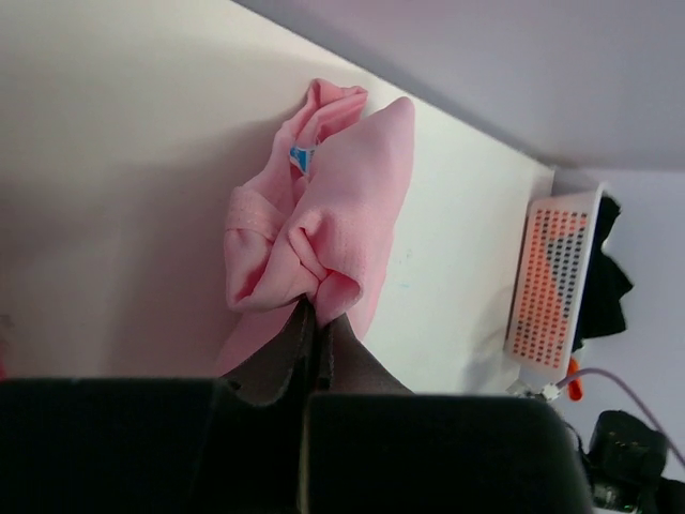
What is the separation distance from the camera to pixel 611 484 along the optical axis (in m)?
0.489

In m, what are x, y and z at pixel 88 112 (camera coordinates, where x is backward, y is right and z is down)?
(-0.176, -0.107, -0.062)

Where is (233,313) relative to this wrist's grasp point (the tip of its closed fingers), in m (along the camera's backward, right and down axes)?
(-0.108, -0.060, 0.015)

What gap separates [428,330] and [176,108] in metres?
0.366

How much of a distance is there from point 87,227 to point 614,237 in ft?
2.948

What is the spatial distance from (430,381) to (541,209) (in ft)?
1.192

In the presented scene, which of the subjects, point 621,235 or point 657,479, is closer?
point 657,479

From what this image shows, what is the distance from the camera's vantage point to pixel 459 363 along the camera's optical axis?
57.8cm

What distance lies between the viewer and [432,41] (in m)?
0.251

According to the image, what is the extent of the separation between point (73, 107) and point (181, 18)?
2.70 inches

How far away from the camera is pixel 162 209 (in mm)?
210

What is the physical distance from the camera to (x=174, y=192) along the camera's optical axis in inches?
8.39

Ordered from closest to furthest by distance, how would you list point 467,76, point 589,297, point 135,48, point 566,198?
point 135,48
point 467,76
point 566,198
point 589,297

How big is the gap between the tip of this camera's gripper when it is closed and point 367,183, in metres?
0.047

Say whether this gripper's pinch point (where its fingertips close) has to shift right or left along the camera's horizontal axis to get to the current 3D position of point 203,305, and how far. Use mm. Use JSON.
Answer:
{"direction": "left", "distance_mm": 73}

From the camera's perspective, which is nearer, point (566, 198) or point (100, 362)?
point (100, 362)

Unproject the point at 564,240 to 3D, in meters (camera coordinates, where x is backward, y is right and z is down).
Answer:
(-0.655, 0.352, -0.030)

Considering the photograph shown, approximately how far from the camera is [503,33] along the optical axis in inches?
9.36

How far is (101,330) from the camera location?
7.79 inches

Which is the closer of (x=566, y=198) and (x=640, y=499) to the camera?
(x=640, y=499)

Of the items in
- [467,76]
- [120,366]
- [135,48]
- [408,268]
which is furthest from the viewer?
[408,268]

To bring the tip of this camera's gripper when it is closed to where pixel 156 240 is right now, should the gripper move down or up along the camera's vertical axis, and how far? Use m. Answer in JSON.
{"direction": "up", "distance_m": 0.027}

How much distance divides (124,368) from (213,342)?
52 millimetres

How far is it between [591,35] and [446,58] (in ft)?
0.273

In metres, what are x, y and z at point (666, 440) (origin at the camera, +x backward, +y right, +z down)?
(-0.460, 0.361, 0.201)

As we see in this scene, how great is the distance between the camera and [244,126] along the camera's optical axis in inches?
9.39

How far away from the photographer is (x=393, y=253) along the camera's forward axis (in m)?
0.392
